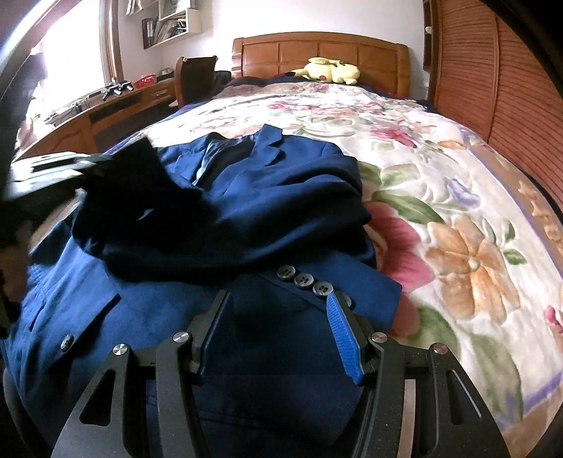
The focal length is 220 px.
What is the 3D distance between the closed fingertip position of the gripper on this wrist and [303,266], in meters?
0.035

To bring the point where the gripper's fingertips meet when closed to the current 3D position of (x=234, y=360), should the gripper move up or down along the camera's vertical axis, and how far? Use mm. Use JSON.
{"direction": "down", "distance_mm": 33}

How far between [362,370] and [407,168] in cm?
34.8

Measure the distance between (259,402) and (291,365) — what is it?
28mm

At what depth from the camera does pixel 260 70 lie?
1.308m

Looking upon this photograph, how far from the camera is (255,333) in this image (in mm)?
124

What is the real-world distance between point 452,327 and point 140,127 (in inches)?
71.17

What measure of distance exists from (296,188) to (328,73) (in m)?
1.344

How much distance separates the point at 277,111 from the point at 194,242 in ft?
1.994

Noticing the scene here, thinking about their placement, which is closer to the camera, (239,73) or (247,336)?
(247,336)

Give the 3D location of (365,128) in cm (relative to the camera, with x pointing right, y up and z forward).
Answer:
(21.0, 26.8, 47.1)

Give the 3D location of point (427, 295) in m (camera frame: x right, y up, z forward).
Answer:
(0.120, -0.046, 0.149)

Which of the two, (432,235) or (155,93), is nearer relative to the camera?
(432,235)

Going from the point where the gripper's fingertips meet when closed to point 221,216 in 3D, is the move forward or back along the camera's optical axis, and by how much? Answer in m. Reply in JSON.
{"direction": "forward", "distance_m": 0.042}

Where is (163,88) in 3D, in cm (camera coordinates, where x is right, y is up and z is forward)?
(-89.1, 113.9, 124.5)

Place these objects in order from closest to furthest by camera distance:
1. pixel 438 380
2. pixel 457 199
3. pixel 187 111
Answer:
pixel 438 380
pixel 457 199
pixel 187 111

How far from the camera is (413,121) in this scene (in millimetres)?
554

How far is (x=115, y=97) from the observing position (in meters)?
0.928

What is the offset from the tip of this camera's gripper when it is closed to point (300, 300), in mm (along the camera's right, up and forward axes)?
(12, -3, 9)

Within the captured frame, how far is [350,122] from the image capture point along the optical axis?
20.02 inches

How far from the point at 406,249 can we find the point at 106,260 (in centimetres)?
27.6

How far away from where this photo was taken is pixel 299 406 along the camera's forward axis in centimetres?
9.2

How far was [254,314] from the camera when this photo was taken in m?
0.131

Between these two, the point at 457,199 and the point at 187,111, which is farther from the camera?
the point at 187,111

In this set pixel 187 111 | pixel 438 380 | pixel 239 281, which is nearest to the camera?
pixel 438 380

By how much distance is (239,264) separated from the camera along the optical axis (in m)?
0.153

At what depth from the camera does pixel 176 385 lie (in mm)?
50
